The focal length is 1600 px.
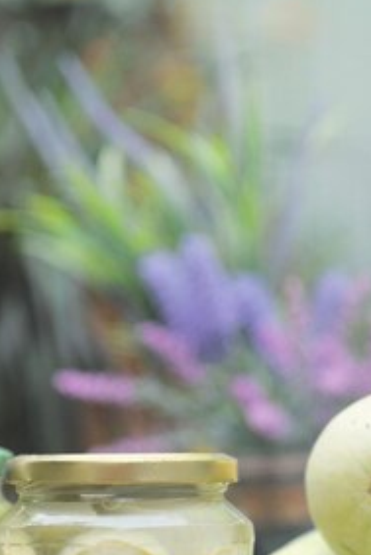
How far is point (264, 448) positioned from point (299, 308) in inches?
5.0

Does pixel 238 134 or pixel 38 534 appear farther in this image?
pixel 238 134

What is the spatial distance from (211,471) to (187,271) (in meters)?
0.74

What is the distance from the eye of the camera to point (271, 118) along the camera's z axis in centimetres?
516

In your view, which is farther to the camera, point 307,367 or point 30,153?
point 30,153

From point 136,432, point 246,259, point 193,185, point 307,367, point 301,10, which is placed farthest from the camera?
point 301,10

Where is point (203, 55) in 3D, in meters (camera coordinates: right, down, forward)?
(0.04, -0.55, 4.02)

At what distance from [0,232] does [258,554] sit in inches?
83.2

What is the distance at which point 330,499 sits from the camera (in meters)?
0.83

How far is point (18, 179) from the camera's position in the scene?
3.25 m

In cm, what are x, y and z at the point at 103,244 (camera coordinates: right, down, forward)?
(-9, -4, 177)

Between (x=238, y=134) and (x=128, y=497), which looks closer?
(x=128, y=497)

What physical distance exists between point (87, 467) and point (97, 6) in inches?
129

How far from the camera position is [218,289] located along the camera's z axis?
1477mm

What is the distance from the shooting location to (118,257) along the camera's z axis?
1.76m

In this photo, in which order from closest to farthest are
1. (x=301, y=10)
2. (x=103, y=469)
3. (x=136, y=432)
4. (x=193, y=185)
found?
(x=103, y=469) < (x=193, y=185) < (x=136, y=432) < (x=301, y=10)

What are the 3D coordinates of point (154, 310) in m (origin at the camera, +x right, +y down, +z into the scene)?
(-0.03, 0.04, 1.72)

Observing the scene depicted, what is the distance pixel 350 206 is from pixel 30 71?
1970mm

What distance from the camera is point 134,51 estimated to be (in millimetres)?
3730

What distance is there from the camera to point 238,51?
12.5 feet

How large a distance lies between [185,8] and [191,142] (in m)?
2.60

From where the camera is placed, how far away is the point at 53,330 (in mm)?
3023

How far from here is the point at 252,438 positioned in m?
1.43
